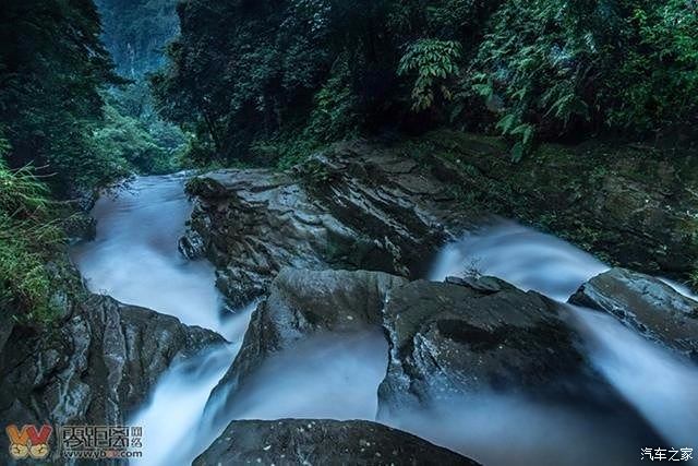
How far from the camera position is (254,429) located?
2.78 metres

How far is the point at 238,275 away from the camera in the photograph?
6.87 metres

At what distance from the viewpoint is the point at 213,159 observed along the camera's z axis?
63.1 feet

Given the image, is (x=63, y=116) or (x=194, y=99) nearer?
(x=63, y=116)

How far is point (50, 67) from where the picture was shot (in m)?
8.44

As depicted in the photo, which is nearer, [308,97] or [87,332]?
[87,332]

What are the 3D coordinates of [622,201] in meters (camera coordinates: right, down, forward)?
(3.86, -0.45, 5.55)

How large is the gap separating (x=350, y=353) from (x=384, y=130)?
19.3 feet

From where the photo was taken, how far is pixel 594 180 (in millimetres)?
5891

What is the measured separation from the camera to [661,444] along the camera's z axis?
316 centimetres

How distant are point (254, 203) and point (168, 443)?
14.5 ft

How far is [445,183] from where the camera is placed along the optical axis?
7.36m

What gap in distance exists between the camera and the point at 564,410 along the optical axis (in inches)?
128

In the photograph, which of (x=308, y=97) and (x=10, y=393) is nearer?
(x=10, y=393)

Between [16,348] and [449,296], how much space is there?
4.25 m

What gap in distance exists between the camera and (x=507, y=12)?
756cm

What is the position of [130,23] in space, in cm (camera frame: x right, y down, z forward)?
(-2682, -2568, 4828)

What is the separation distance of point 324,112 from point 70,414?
29.0 ft

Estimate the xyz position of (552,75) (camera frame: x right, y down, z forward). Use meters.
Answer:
(3.24, -2.50, 6.26)

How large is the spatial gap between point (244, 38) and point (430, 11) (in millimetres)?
7755

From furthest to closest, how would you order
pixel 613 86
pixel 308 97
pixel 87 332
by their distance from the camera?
pixel 308 97
pixel 613 86
pixel 87 332

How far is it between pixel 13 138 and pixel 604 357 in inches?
416

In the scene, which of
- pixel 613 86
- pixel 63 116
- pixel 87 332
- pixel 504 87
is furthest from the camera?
pixel 63 116
